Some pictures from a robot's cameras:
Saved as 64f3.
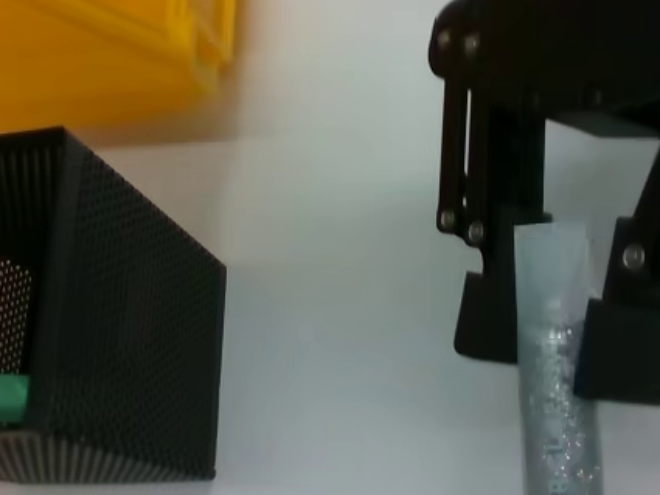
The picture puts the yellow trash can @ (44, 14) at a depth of 25.9 cm.
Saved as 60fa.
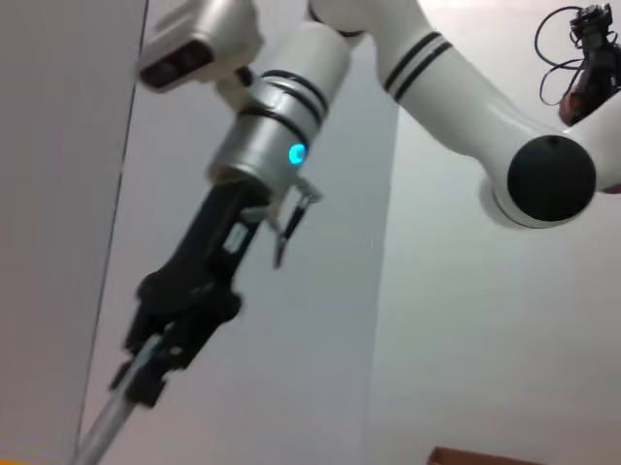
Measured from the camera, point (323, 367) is 82.1 cm away.
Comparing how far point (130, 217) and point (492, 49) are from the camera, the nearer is point (130, 217).
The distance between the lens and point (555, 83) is 255.3 cm.
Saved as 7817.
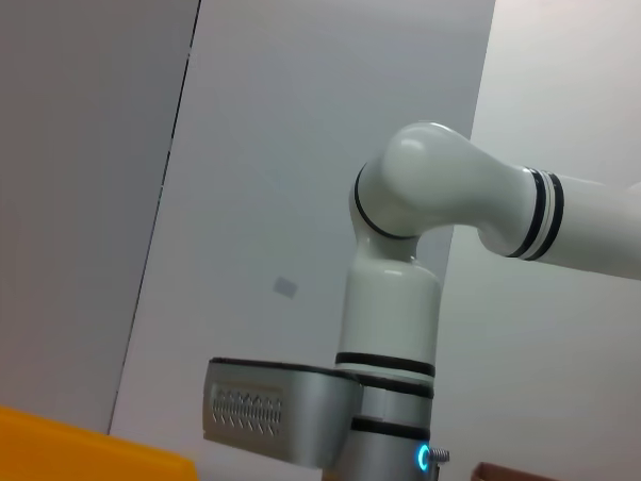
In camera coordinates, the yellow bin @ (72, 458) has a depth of 50.6 cm.
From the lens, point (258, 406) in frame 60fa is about 82.2 cm away.
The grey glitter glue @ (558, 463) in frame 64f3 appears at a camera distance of 19.1 cm.
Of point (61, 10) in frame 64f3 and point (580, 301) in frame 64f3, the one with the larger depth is point (61, 10) in frame 64f3.
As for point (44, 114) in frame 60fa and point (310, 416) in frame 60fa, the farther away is point (310, 416) in frame 60fa.
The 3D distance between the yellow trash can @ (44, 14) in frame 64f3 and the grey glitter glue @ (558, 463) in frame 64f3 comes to 17.7 cm.
